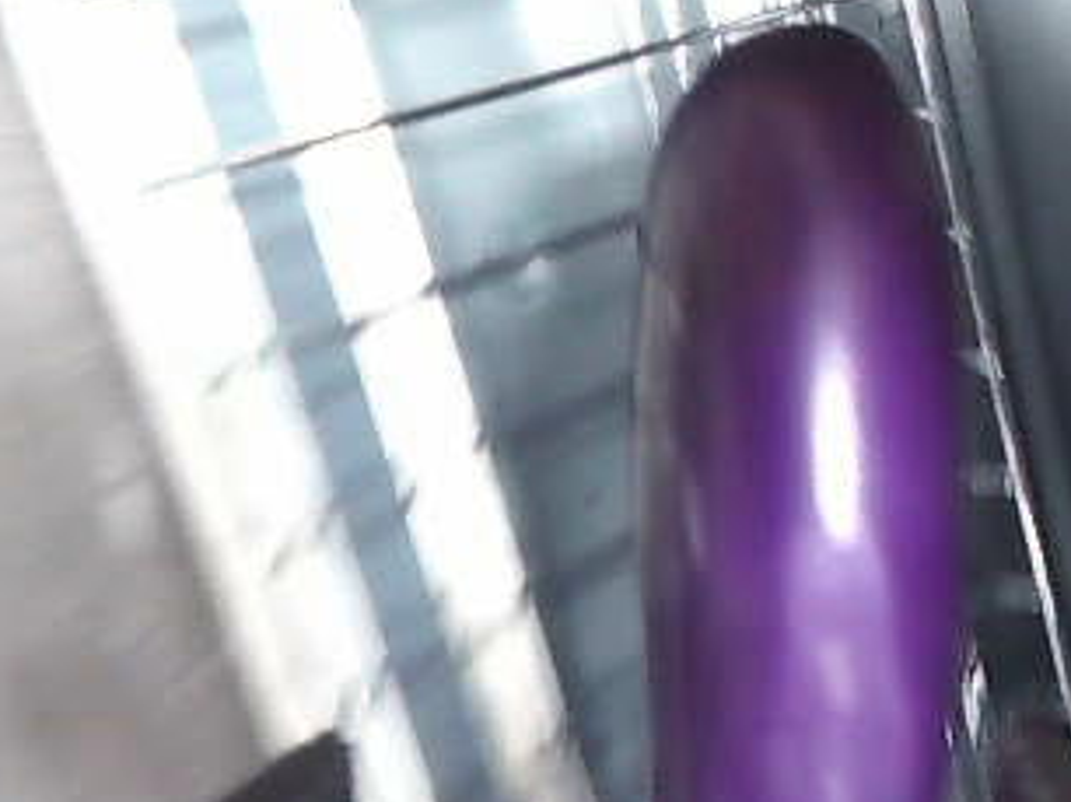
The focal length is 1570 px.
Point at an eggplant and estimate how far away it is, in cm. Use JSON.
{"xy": [799, 330], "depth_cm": 18.7}
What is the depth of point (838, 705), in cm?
19.6
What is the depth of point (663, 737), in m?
0.22
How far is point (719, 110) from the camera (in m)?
0.20
